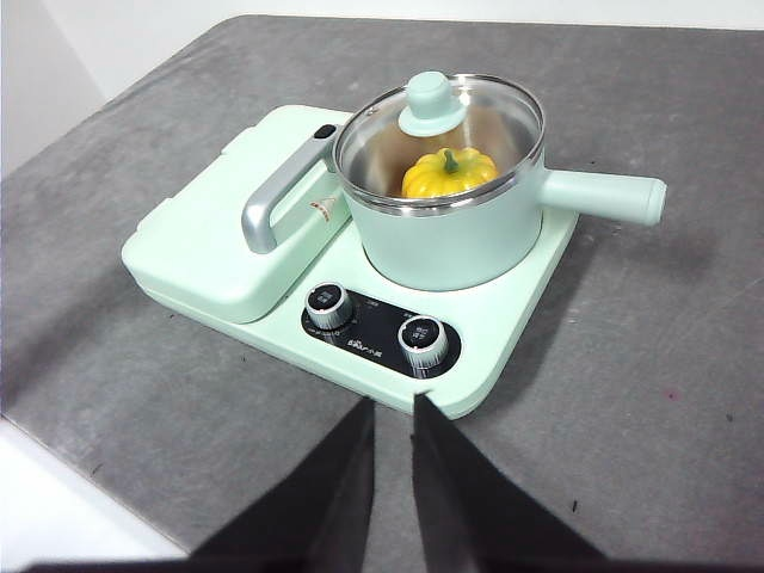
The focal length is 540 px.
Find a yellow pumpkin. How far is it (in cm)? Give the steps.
Pixel: (447, 172)
Endpoints: (403, 178), (493, 163)
Span in pixels = √((493 - 403)² + (178 - 163)²) = 91 px
Actual span ≈ 7.3 cm
Depth = focal length · actual span / span in pixels = 540 · 7.3 / 91 = 43.3 cm
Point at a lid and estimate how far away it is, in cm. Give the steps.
Pixel: (490, 114)
Endpoints: (337, 166), (542, 115)
Span in pixels = √((542 - 337)² + (166 - 115)²) = 211 px
Actual span ≈ 15.4 cm
Depth = focal length · actual span / span in pixels = 540 · 15.4 / 211 = 39.4 cm
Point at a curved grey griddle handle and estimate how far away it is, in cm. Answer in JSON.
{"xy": [256, 215], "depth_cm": 42.8}
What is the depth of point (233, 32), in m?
1.013
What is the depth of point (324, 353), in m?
0.404
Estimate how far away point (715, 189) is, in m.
0.503
